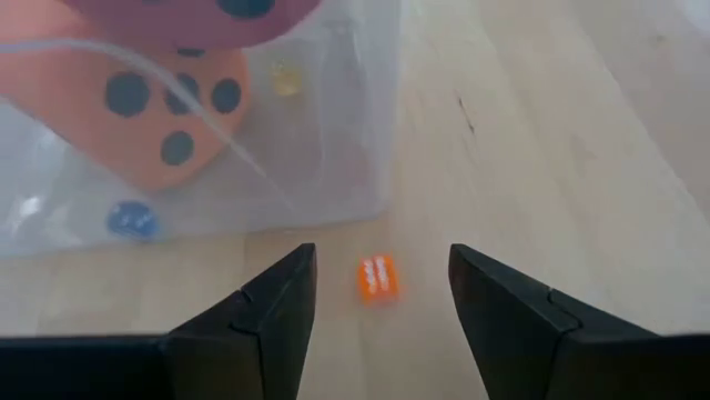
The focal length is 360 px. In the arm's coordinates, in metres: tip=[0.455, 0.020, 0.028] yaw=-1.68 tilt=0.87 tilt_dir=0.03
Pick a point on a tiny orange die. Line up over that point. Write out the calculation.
Tiny orange die: pixel (377, 277)
Where the gripper would land: (396, 293)
Gap right in the picture ≈ -0.007 m
Gap up in the picture ≈ 0.006 m
Picture right, in the arm's axes = (cos(yaw), sin(yaw)) = (cos(-1.68), sin(-1.68)) = (-0.109, -0.994)
Picture up, in the arm's axes = (-sin(yaw), cos(yaw)) = (0.994, -0.109)
Move = gap right × picture right + gap up × picture up = -0.007 × (-0.109, -0.994) + 0.006 × (0.994, -0.109) = (0.007, 0.006) m
Goal = tip + move = (0.455, 0.020) + (0.007, 0.006) = (0.462, 0.026) m
Length of the move = √(0.007² + 0.006²) = 0.009 m
Already lined up (within 0.02 m)? 0.009 < 0.02, so yes
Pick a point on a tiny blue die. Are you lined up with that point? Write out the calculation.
Tiny blue die: pixel (131, 220)
Where the gripper would land: (396, 293)
Gap right in the picture ≈ -0.128 m
Gap up in the picture ≈ 0.039 m
Picture right, in the arm's axes = (cos(yaw), sin(yaw)) = (cos(-1.68), sin(-1.68)) = (-0.109, -0.994)
Picture up, in the arm's axes = (-sin(yaw), cos(yaw)) = (0.994, -0.109)
Move = gap right × picture right + gap up × picture up = -0.128 × (-0.109, -0.994) + 0.039 × (0.994, -0.109) = (0.053, 0.123) m
Goal = tip + move = (0.455, 0.020) + (0.053, 0.123) = (0.508, 0.143) m
Length of the move = √(0.053² + 0.123²) = 0.134 m
Lined up (within 0.02 m)? 0.134 ≥ 0.02, so no
